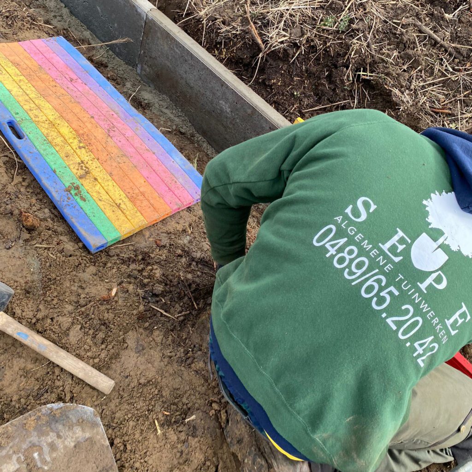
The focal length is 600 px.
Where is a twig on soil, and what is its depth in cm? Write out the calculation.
Position in the image: (434, 37)
Opposite edges: (405, 20), (461, 57)
Span in the image = √((461 - 405)² + (57 - 20)²) = 67 px
True span ≈ 22.7 cm
Distance = focal length · true span / span in the image = 600 · 22.7 / 67 = 203.3 cm
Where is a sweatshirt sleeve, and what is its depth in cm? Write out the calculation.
Position in the image: (260, 176)
Opposite edges: (205, 226), (372, 110)
Span in the image = √((372 - 205)² + (226 - 110)²) = 203 px
True span ≈ 38.3 cm
Distance = focal length · true span / span in the image = 600 · 38.3 / 203 = 113.2 cm
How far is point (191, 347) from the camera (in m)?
1.466
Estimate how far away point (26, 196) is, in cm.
158.4
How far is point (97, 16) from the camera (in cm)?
209.9
